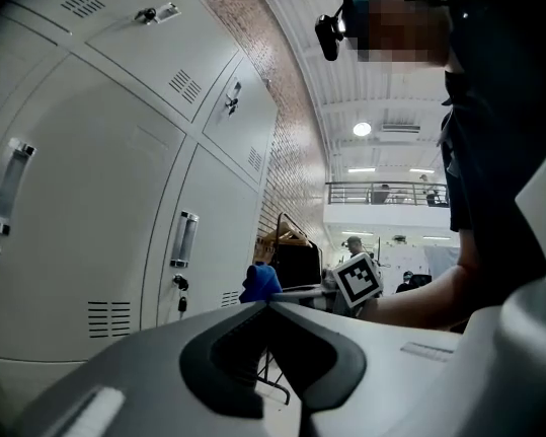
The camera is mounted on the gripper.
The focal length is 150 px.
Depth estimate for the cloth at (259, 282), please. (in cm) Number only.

26

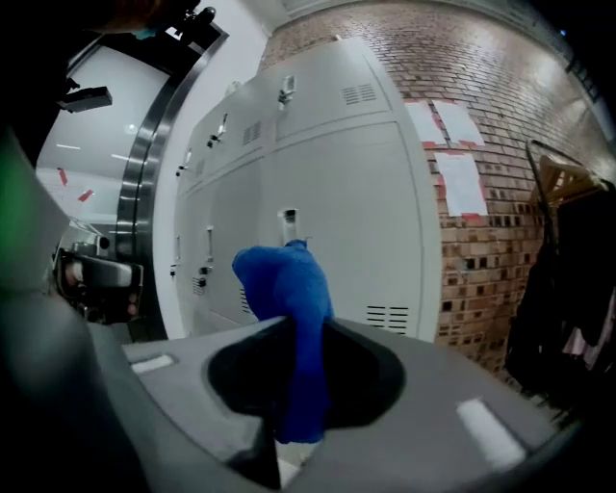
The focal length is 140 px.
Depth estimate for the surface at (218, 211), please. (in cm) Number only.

38

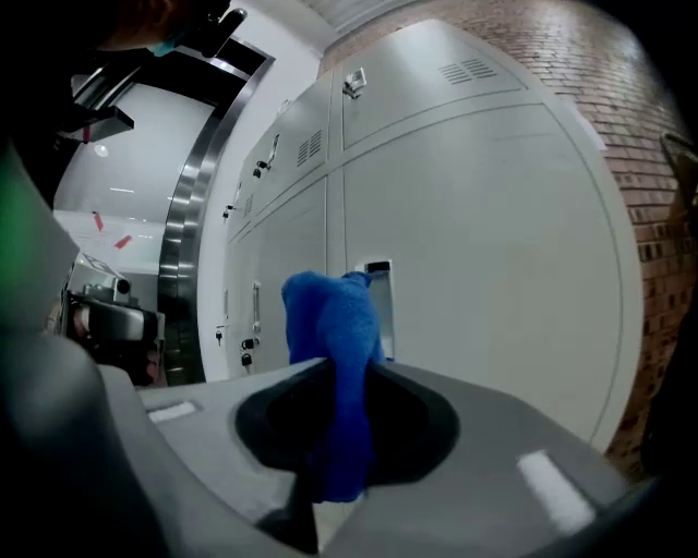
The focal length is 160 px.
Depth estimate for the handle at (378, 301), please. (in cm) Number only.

16

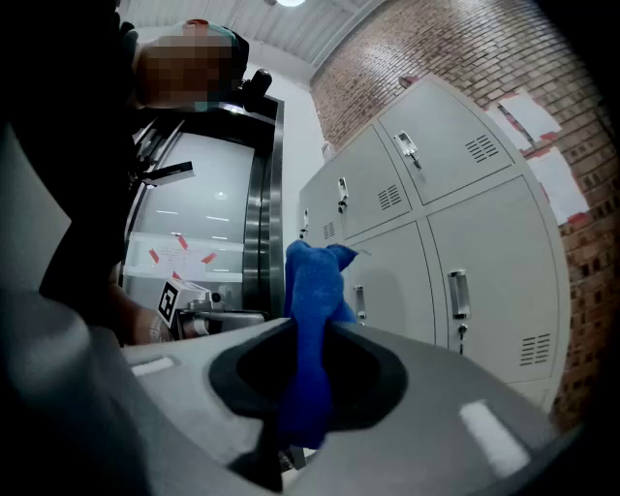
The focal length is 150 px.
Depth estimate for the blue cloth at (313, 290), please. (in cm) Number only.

10

